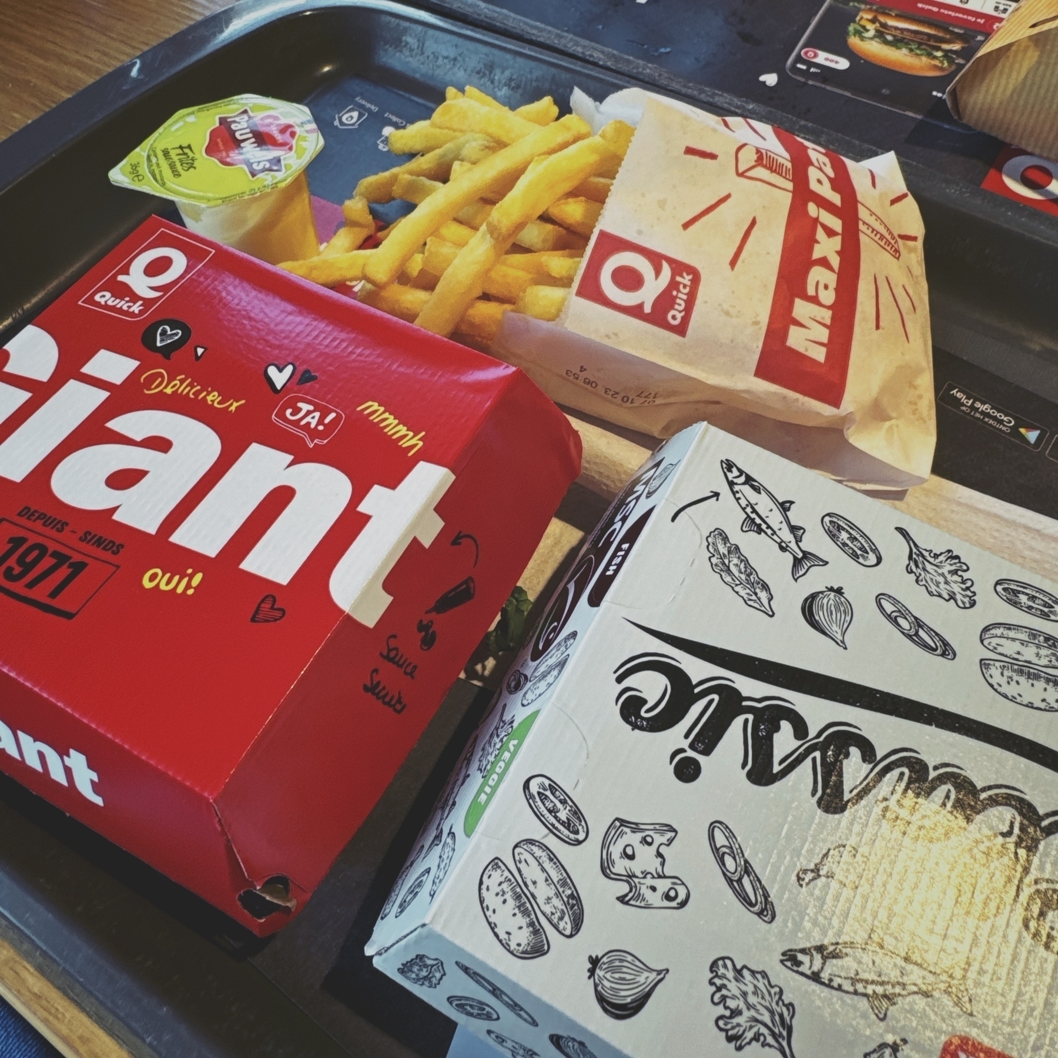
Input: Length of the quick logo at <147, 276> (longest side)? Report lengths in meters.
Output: 0.035 m
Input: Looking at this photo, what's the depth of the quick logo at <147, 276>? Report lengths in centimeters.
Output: 31.6 cm
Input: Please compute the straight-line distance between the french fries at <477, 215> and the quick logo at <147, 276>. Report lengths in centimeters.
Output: 11.1 cm
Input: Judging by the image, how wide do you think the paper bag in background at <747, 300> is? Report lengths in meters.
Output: 0.109 m
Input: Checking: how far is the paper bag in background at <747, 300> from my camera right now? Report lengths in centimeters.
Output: 33.7 cm
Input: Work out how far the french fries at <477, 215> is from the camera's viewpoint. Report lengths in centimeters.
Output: 37.6 cm
